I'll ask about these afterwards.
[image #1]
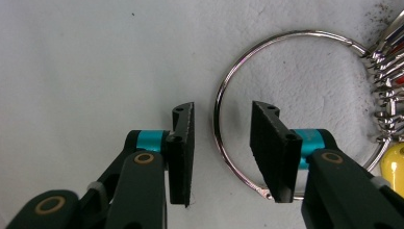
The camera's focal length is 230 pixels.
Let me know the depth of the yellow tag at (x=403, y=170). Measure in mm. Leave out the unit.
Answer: 113
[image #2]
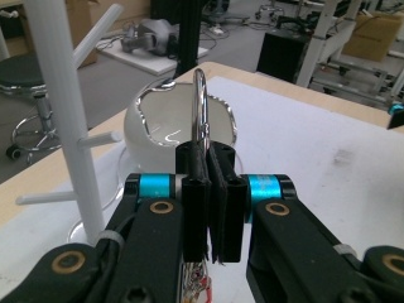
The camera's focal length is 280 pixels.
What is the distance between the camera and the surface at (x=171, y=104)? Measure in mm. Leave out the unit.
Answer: 355
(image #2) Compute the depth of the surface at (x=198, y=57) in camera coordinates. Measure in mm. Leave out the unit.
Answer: 2527
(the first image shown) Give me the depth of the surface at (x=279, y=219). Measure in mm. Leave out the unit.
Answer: 129
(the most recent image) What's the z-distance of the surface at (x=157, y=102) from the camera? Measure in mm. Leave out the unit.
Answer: 329
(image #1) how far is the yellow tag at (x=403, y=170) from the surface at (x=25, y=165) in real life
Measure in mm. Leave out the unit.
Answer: 192
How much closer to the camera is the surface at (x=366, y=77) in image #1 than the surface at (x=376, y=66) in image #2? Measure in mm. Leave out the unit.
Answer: 2598
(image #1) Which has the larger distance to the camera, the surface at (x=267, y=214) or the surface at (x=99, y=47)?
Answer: surface at (x=267, y=214)
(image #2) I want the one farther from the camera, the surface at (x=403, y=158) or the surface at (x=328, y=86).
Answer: surface at (x=328, y=86)
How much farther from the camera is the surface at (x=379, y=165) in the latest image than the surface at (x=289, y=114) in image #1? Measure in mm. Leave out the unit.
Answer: 324
